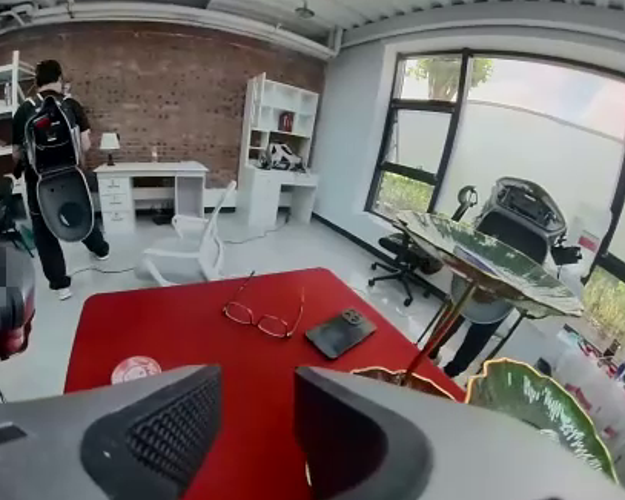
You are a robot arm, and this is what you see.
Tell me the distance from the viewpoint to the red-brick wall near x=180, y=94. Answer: 7.5 ft
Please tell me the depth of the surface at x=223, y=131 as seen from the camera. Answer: 9.3 ft
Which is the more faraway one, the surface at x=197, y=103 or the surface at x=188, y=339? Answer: the surface at x=197, y=103
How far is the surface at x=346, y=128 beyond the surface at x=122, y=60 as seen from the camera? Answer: 4.9 ft
